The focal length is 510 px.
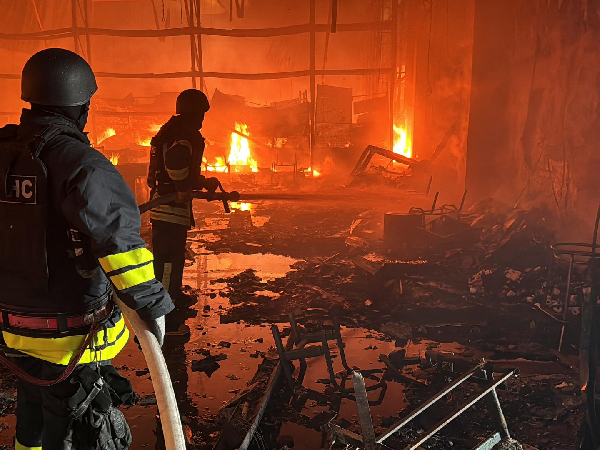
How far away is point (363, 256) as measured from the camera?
6.91 metres

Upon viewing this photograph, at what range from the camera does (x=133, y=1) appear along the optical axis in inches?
688

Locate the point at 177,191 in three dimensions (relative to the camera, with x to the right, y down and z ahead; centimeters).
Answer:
(-107, -29, 444)

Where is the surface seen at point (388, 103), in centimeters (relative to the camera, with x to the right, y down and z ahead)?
(269, -367, 1558)

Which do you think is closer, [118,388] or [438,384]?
[118,388]

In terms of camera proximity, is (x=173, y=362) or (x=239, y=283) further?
(x=239, y=283)

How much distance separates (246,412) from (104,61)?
18.3 metres

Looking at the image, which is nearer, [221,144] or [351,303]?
[351,303]

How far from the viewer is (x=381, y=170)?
45.6 ft

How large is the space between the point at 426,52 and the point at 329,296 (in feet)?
29.4

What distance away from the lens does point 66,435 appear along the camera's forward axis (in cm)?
198

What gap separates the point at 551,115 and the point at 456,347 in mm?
4332

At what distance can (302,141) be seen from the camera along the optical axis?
16250 millimetres

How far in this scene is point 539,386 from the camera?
11.7 ft

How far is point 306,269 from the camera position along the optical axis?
653cm

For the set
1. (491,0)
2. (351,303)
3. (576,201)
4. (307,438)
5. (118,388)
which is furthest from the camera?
(491,0)

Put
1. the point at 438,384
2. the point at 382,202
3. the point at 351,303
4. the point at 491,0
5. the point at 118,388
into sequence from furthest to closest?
the point at 382,202, the point at 491,0, the point at 351,303, the point at 438,384, the point at 118,388

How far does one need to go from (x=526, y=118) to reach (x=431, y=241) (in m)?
2.54

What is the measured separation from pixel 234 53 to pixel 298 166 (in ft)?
17.4

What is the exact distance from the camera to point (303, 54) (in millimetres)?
17879

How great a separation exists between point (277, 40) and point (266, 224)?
10762 millimetres

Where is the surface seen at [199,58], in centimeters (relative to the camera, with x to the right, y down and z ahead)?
(-304, -502, 1531)

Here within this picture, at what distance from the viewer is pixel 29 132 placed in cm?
192
